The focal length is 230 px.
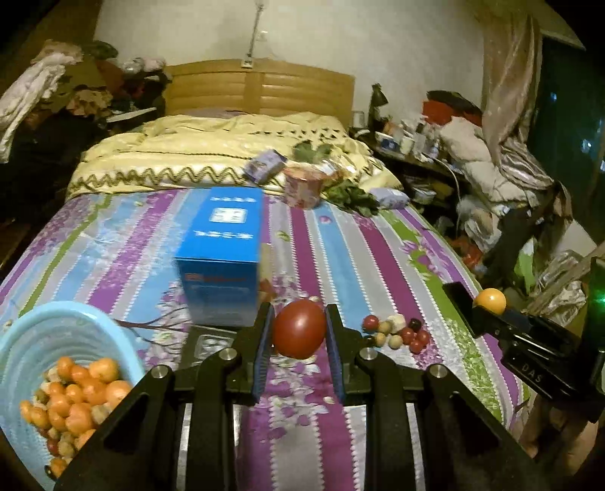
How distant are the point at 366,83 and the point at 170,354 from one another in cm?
198.4

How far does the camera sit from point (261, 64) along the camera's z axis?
49.06 inches

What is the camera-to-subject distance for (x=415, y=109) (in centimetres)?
155.8

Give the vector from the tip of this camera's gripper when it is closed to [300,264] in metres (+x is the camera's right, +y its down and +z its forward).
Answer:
(-0.002, -0.007, 0.363)

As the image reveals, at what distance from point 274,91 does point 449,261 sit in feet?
5.097

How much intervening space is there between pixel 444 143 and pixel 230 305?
175.5 centimetres

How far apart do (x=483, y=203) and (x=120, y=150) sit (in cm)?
199.1

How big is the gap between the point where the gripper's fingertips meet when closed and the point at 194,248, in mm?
134

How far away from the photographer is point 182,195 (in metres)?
0.654

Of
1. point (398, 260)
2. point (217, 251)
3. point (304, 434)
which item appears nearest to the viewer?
point (217, 251)

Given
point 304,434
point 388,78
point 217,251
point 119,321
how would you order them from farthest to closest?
point 388,78 > point 119,321 > point 304,434 > point 217,251

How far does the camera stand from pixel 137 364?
0.588 feet

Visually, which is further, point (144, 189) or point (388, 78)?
point (388, 78)

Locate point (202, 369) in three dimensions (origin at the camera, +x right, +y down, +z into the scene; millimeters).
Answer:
(-34, 40, 67)

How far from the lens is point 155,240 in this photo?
1.583ft

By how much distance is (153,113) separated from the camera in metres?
1.167

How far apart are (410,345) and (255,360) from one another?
0.373m

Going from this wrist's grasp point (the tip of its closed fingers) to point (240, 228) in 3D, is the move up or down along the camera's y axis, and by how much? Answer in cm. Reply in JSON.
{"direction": "up", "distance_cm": 6.0}

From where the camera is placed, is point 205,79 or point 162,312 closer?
point 162,312

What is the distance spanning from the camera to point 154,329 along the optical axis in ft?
1.022

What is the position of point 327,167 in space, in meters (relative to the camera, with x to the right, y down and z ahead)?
(0.089, -0.292, 0.770)

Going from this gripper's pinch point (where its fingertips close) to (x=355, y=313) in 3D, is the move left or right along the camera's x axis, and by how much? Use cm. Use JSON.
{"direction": "right", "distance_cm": 9.9}

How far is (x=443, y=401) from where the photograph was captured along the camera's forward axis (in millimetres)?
49

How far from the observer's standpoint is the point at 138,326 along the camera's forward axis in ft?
1.006

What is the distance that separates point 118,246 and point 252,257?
1.528ft

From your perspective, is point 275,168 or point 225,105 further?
point 225,105

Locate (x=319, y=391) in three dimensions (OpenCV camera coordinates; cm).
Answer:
(2.5, 19.9, 28.9)
